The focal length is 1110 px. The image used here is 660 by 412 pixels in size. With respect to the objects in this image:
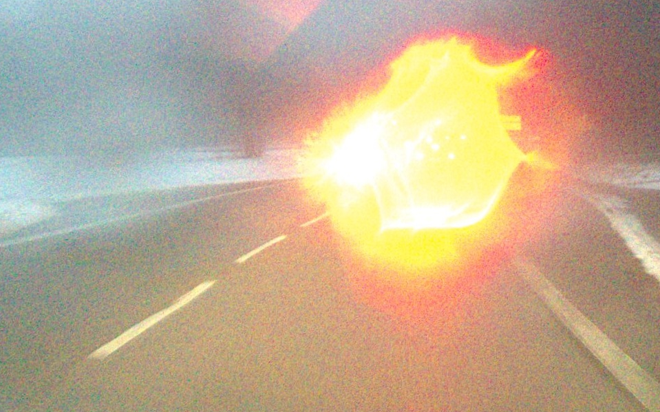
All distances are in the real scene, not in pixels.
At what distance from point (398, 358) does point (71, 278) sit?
5181mm

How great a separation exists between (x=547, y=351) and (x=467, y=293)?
3.41m

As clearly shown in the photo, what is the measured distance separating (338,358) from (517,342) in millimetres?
1663

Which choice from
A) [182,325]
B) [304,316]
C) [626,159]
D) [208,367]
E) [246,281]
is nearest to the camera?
[208,367]

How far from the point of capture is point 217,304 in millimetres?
10423

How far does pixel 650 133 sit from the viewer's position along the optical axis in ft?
166

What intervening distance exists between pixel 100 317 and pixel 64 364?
185 centimetres

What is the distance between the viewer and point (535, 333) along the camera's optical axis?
30.6ft

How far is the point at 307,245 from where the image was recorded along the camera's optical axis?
1612cm

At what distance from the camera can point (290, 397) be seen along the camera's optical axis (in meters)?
6.75

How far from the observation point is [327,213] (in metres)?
23.7

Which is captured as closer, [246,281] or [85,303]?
[85,303]

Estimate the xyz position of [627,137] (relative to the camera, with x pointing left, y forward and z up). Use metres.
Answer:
(-14.24, 52.47, 3.14)

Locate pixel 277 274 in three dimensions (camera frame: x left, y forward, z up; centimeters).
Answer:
(59, 1280, -74)

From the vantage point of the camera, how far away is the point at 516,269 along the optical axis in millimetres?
13855

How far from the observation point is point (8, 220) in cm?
1863

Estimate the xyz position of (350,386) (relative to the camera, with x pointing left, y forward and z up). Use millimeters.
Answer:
(-130, 7050, -1077)

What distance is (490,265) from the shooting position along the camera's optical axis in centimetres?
1432

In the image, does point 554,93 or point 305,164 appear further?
point 554,93

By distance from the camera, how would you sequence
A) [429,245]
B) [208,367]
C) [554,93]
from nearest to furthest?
[208,367] < [429,245] < [554,93]

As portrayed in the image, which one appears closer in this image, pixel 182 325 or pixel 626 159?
pixel 182 325

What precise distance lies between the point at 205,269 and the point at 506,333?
15.5 ft

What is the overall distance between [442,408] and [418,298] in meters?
4.68
